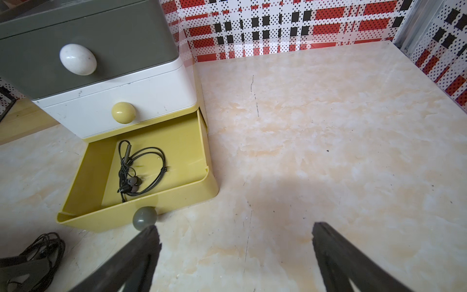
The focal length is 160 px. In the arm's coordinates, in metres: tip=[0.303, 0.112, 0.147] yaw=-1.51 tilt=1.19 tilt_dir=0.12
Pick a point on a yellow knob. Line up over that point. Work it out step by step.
Yellow knob: at (124, 112)
Spot straight below the gripper: (253, 268)
Gap right in the picture ≈ -0.160 m
Gap up in the picture ≈ 0.154 m
Picture right, in the arm's axes = (cos(yaw), sin(yaw)) = (cos(-1.51), sin(-1.51)) = (0.061, -0.998)
Picture up, in the arm's axes = (-sin(yaw), cos(yaw)) = (0.998, 0.061)
Move = gap right × picture right + gap up × picture up = -0.160 × (0.061, -0.998) + 0.154 × (0.998, 0.061) = (0.144, 0.169) m
New position = tip + move = (0.303, 0.112) + (0.144, 0.169) = (0.447, 0.281) m
Length of the move = √(0.144² + 0.169²) = 0.222 m
Lined up already (within 0.02 m)? 0.222 ≥ 0.02, so no
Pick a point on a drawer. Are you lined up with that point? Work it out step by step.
Drawer: at (161, 94)
Spot straight below the gripper: (253, 268)
Gap right in the picture ≈ -0.114 m
Gap up in the picture ≈ 0.183 m
Picture right, in the arm's axes = (cos(yaw), sin(yaw)) = (cos(-1.51), sin(-1.51)) = (0.061, -0.998)
Picture up, in the arm's axes = (-sin(yaw), cos(yaw)) = (0.998, 0.061)
Move = gap right × picture right + gap up × picture up = -0.114 × (0.061, -0.998) + 0.183 × (0.998, 0.061) = (0.176, 0.125) m
New position = tip + move = (0.303, 0.112) + (0.176, 0.125) = (0.479, 0.237) m
Length of the move = √(0.176² + 0.125²) = 0.216 m
Lined up (within 0.02 m)? 0.216 ≥ 0.02, so no
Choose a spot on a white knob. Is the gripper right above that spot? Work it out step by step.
White knob: at (76, 57)
Spot straight below the gripper: (253, 268)
Gap right in the picture ≈ -0.159 m
Gap up in the picture ≈ 0.148 m
Picture right, in the arm's axes = (cos(yaw), sin(yaw)) = (cos(-1.51), sin(-1.51)) = (0.061, -0.998)
Picture up, in the arm's axes = (-sin(yaw), cos(yaw)) = (0.998, 0.061)
Move = gap right × picture right + gap up × picture up = -0.159 × (0.061, -0.998) + 0.148 × (0.998, 0.061) = (0.138, 0.168) m
New position = tip + move = (0.303, 0.112) + (0.138, 0.168) = (0.441, 0.280) m
Length of the move = √(0.138² + 0.168²) = 0.217 m
Lined up (within 0.02 m)? 0.217 ≥ 0.02, so no
